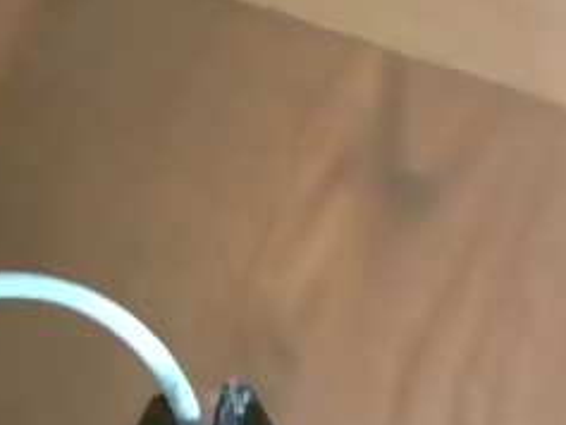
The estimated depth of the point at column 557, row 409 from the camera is 384 mm.
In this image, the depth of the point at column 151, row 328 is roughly 366 mm.
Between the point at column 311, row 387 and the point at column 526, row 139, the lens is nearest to the point at column 311, row 387.
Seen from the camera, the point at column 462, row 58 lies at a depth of 452 mm.
